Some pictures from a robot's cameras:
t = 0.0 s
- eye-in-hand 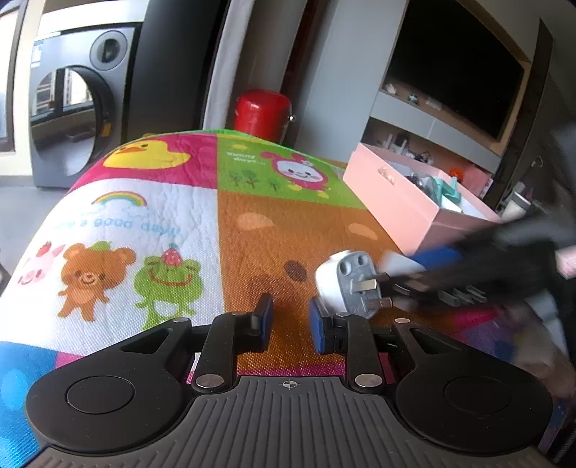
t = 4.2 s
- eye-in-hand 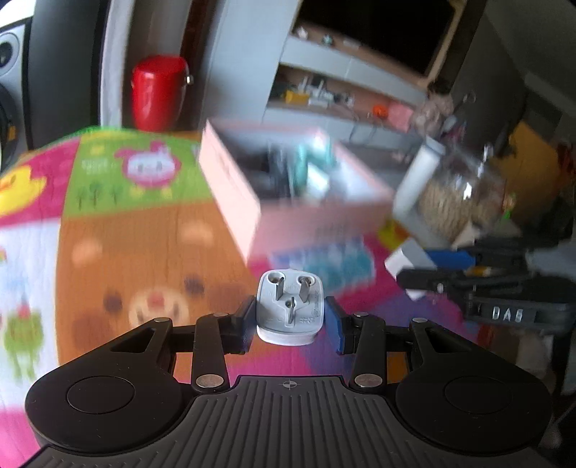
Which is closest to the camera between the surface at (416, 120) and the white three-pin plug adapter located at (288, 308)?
The white three-pin plug adapter located at (288, 308).
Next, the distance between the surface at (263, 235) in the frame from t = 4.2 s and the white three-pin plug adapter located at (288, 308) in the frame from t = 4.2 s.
128mm.
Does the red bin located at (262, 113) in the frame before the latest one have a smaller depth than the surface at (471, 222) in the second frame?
No.
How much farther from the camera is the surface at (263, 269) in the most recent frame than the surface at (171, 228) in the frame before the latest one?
61mm.
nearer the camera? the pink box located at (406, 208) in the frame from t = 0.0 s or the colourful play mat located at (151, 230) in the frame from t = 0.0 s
The colourful play mat.
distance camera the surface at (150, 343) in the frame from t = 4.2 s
72mm.
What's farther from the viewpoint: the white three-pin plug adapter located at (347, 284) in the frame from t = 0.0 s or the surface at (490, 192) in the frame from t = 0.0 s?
The surface at (490, 192) in the frame from t = 0.0 s.
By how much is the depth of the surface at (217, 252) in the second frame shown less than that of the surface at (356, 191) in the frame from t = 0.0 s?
112mm.
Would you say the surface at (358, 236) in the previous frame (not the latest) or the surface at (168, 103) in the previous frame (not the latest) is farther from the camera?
The surface at (168, 103) in the previous frame (not the latest).
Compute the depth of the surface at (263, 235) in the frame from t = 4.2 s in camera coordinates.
251mm.
